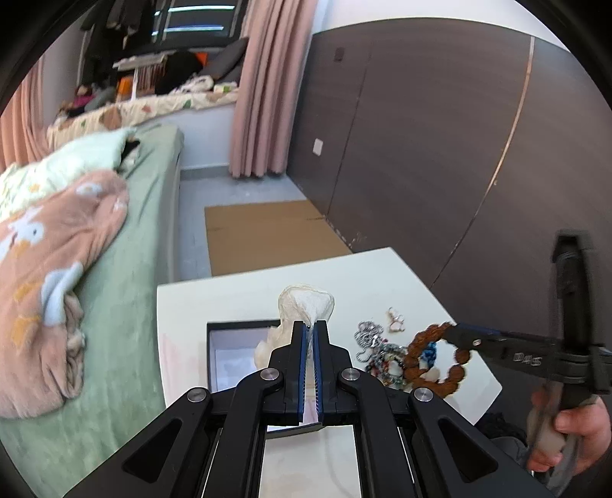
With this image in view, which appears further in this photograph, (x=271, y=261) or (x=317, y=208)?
(x=317, y=208)

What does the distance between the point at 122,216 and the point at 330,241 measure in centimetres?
101.0

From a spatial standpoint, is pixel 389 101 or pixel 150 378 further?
pixel 389 101

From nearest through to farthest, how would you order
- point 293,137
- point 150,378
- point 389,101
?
1. point 150,378
2. point 389,101
3. point 293,137

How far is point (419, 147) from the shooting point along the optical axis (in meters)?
0.714

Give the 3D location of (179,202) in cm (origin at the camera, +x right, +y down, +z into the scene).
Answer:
(-80.8, -40.5, 129.3)

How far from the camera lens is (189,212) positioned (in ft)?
4.028

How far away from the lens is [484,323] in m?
0.585

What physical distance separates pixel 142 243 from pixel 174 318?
0.208 meters

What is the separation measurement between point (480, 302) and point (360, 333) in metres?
0.551

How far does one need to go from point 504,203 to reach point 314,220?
1.044 meters

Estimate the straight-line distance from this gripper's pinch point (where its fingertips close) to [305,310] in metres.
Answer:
0.010

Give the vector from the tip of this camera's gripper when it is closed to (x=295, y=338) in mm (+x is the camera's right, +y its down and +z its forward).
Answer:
(-5, -1, -24)

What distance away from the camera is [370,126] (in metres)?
0.904

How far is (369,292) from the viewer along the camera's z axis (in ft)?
1.241

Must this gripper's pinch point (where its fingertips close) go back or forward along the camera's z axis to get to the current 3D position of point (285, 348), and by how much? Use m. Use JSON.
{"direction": "back", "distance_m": 0.030}

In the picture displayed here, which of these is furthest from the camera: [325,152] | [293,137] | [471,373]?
[293,137]

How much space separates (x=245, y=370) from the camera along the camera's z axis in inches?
9.66

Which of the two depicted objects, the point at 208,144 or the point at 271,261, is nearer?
the point at 271,261

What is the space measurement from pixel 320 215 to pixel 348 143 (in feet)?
1.616

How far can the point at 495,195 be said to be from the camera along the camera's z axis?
0.500 m

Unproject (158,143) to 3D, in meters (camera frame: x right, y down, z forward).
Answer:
(-0.698, -0.575, 0.827)

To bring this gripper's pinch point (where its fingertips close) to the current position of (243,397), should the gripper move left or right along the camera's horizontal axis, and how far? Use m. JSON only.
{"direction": "left", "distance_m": 0.021}

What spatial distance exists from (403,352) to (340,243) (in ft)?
3.229

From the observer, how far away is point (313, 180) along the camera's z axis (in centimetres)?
143.8

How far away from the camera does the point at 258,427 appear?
55 millimetres

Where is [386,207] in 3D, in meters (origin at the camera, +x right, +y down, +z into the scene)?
(0.330, -0.249, 0.933)
